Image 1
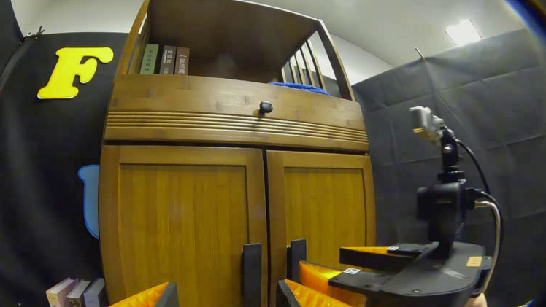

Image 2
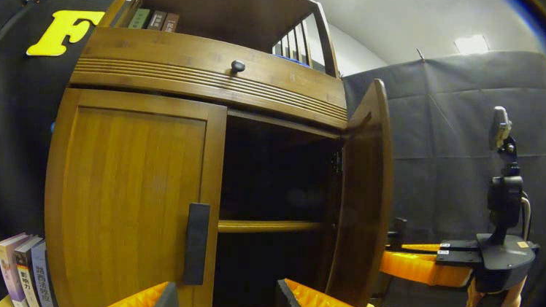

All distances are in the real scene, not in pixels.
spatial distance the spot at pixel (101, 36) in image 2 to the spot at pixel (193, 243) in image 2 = 0.456 m.
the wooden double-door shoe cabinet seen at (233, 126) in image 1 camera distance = 0.420 m.
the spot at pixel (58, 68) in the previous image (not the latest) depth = 0.601 m.
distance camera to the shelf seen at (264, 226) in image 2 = 0.447 m.
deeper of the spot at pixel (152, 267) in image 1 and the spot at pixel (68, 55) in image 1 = The spot at pixel (68, 55) in image 1.
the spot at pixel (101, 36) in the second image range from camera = 0.297 m.
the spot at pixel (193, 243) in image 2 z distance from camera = 0.305 m.
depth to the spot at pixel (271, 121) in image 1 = 0.459 m.
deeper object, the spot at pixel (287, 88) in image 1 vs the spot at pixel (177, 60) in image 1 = The spot at pixel (177, 60) in image 1.
